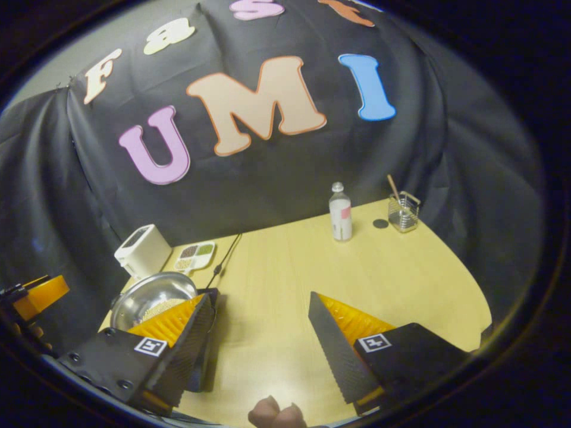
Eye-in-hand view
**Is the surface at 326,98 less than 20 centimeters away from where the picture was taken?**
No

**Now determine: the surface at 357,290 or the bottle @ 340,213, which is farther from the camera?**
The bottle @ 340,213

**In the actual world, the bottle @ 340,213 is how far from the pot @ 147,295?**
61.5 centimeters

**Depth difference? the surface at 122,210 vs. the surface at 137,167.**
8.2 centimeters

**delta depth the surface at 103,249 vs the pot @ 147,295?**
16.8 centimeters

